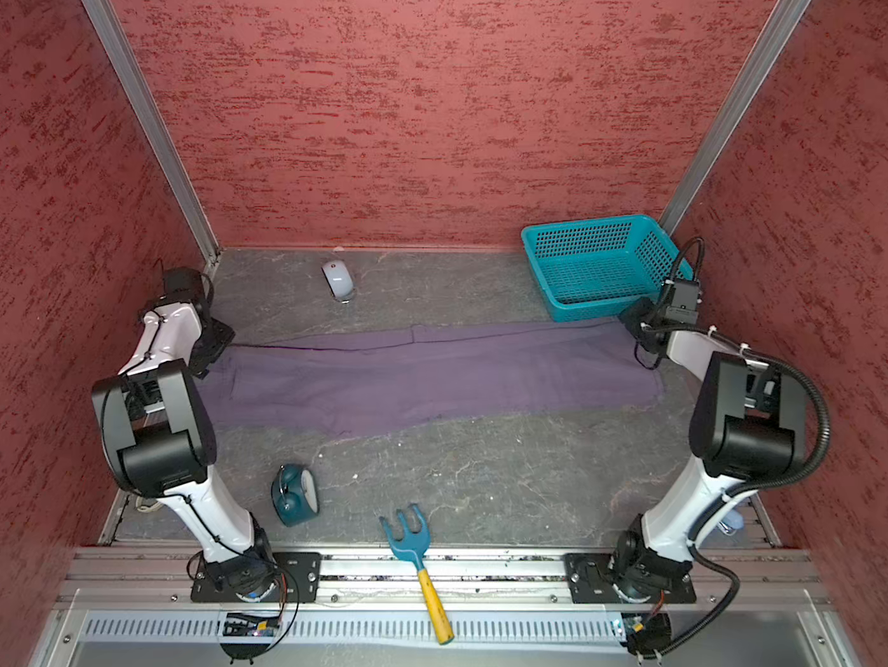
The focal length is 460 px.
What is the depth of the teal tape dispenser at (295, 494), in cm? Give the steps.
Edges: (295, 463), (295, 525)
Physical size ≈ 9.9 cm
Apparent size = 525 − 463 = 62 px
Depth = focal length × physical size / apparent size = 460 × 9.9 / 62 = 73.5 cm
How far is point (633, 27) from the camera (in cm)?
83.6
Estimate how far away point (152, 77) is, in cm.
91.5
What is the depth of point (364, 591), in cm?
74.4
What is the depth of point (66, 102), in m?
0.750
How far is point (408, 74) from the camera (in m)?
0.899
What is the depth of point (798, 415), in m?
0.506
